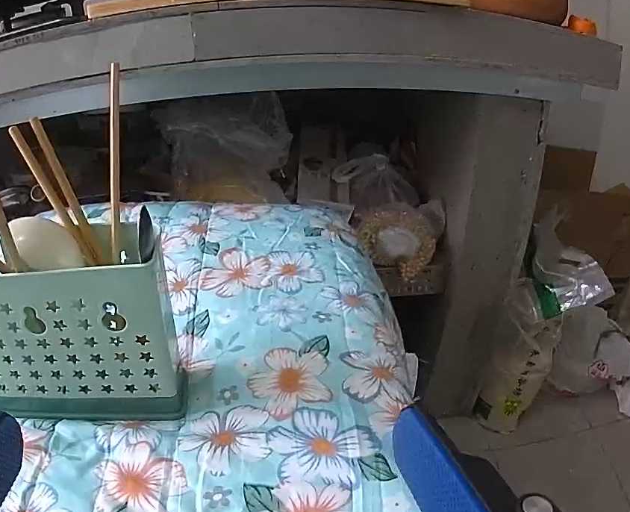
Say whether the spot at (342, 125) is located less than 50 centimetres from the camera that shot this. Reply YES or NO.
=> NO
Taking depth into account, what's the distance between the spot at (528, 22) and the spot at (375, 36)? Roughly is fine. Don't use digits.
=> Twenty-two centimetres
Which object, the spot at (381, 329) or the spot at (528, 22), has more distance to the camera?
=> The spot at (528, 22)
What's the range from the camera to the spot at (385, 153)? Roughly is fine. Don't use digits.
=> Ninety centimetres
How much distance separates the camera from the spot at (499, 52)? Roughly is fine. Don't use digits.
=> Fifty-two centimetres
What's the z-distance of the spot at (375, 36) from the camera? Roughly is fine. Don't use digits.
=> Forty-nine centimetres
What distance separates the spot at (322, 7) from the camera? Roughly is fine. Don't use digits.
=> Forty-seven centimetres
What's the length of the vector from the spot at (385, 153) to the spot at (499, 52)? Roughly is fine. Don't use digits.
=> Forty centimetres
